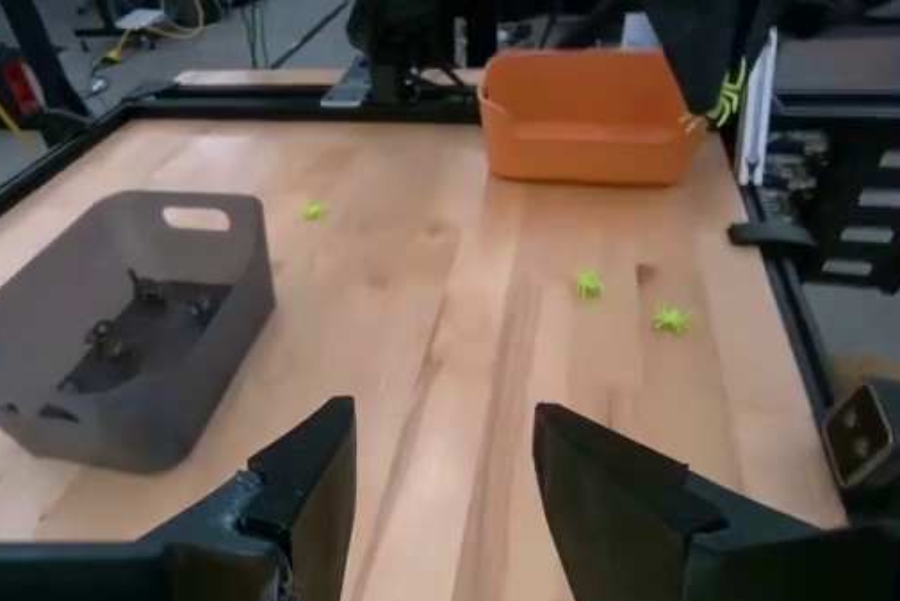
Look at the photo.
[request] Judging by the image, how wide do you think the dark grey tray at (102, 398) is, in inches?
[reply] Roughly 8.3 in
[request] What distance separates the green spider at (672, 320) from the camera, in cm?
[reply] Roughly 39.6 cm
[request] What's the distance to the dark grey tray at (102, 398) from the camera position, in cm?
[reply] Roughly 28.8 cm
